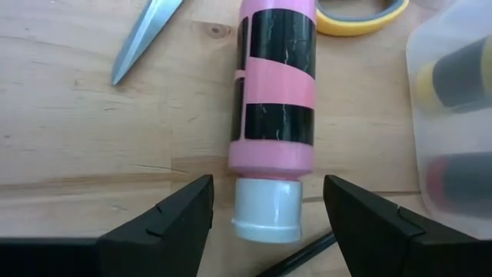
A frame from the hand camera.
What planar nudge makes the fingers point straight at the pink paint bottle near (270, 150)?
0.1in to the left, 0.9in up
